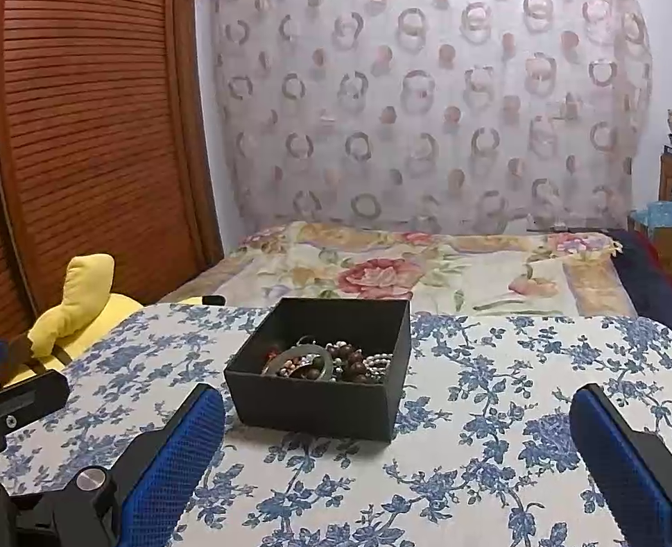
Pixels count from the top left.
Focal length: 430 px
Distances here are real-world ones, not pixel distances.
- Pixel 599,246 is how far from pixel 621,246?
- About 0.080 meters.
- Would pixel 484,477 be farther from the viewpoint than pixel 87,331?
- nope
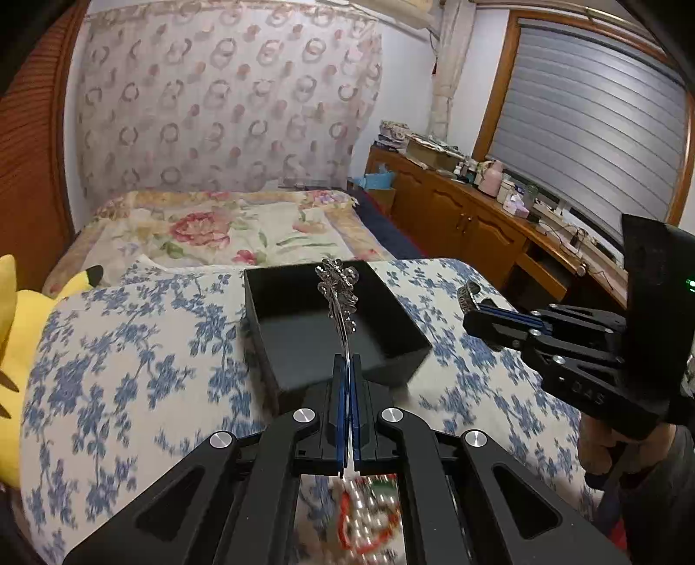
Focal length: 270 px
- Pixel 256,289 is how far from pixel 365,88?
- About 2.137 meters.
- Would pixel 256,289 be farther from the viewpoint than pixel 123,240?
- nope
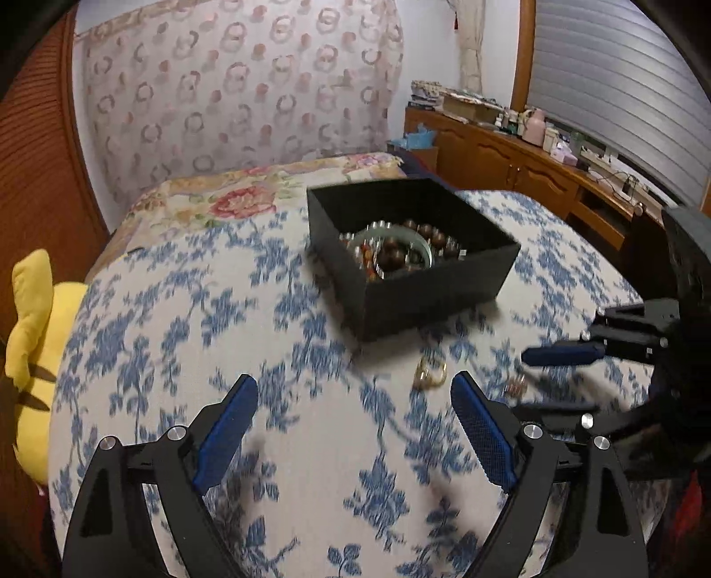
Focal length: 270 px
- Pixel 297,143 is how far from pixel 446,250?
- About 1.958 meters.
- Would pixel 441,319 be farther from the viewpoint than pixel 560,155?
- nope
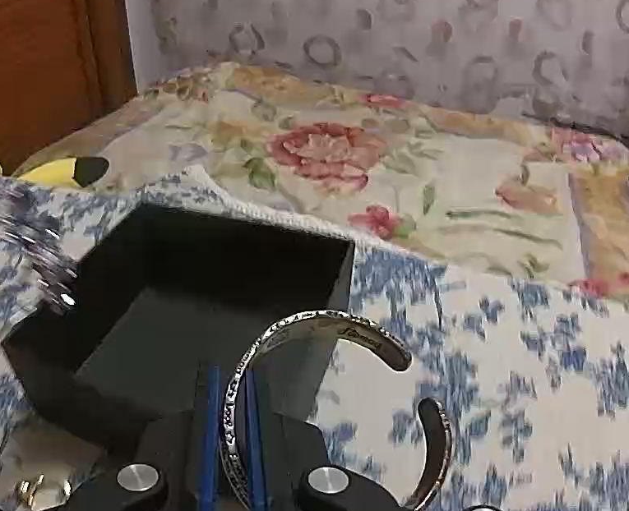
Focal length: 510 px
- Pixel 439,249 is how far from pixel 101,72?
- About 1.040 meters.
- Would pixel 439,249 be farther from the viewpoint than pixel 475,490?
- yep
